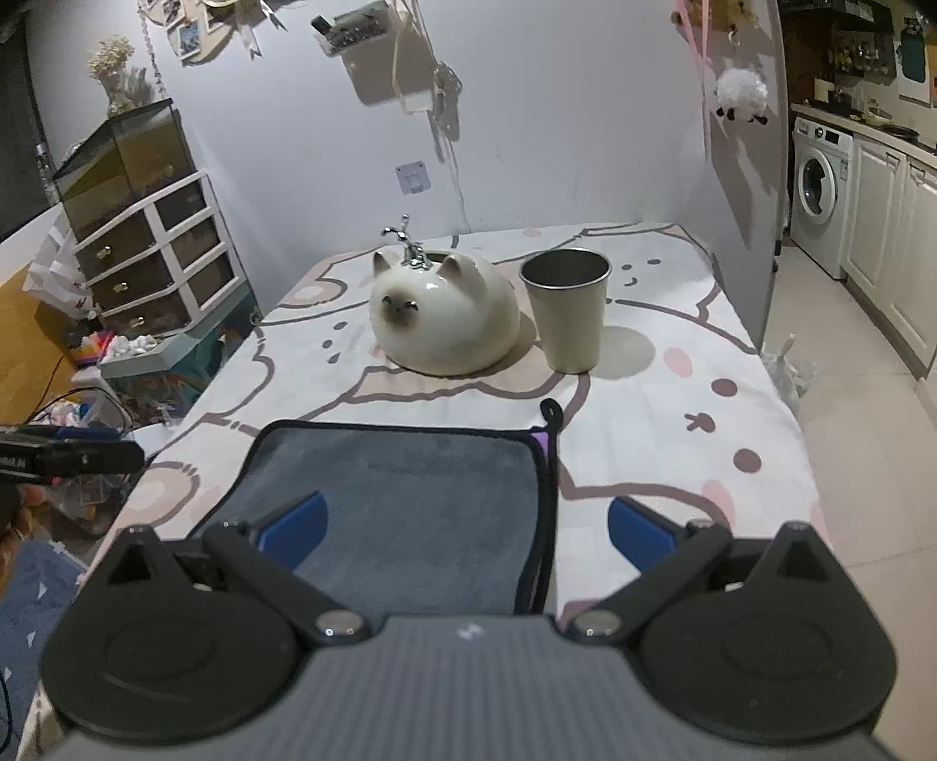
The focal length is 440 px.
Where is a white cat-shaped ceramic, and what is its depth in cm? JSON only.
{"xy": [450, 318], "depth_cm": 41.2}
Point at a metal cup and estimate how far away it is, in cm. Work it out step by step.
Location: (548, 270)
Endpoints: (552, 367), (568, 248)
Apparent span = √((568 - 552)² + (367 - 248)²) = 120 px
Physical span ≈ 11.9 cm
Depth = focal length × physical span / apparent span = 440 × 11.9 / 120 = 43.6 cm
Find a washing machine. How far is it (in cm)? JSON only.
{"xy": [814, 183], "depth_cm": 166.3}
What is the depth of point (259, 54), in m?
0.557
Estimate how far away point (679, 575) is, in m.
0.067
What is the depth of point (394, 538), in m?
0.300
